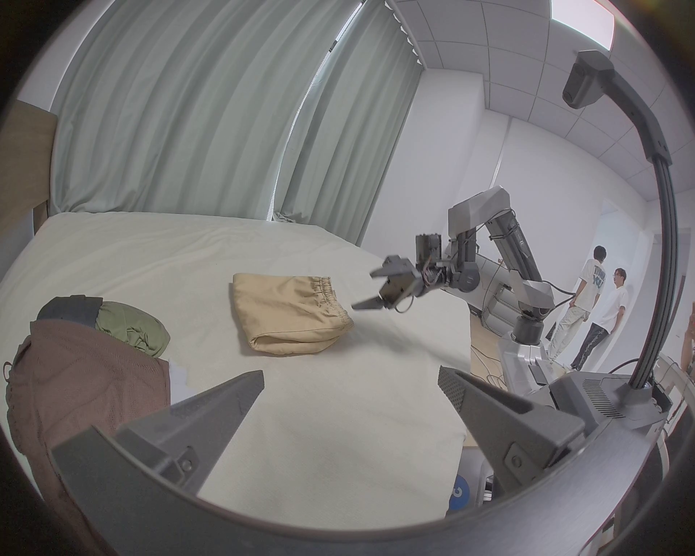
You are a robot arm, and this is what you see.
Need the closer of the point at column 353, row 209 and the point at column 318, row 159 to the camera. Answer: Between the point at column 353, row 209 and the point at column 318, row 159, the one closer to the camera is the point at column 318, row 159.
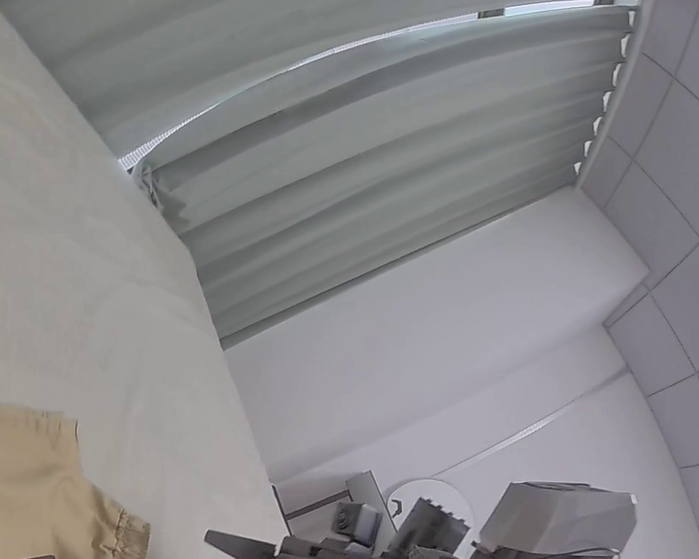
Need the closer of the point at column 299, row 119 and the point at column 96, row 204 to the camera. Answer: Between the point at column 299, row 119 and the point at column 96, row 204, the one closer to the camera is the point at column 96, row 204.
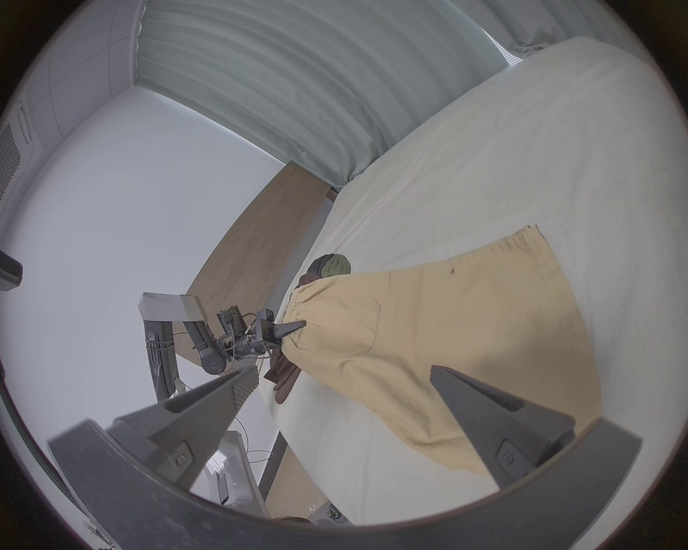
Need the closer of the point at column 242, row 420 and the point at column 322, row 211 to the camera. Answer: Between the point at column 242, row 420 and the point at column 322, row 211, the one closer to the camera is the point at column 242, row 420.
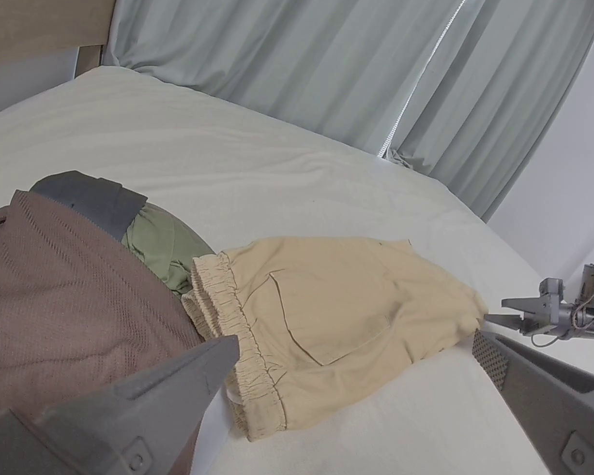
Need the closer of the point at column 309, row 57 and the point at column 326, row 223 to the camera. Answer: Between the point at column 309, row 57 and the point at column 326, row 223, the one closer to the camera is the point at column 326, row 223.
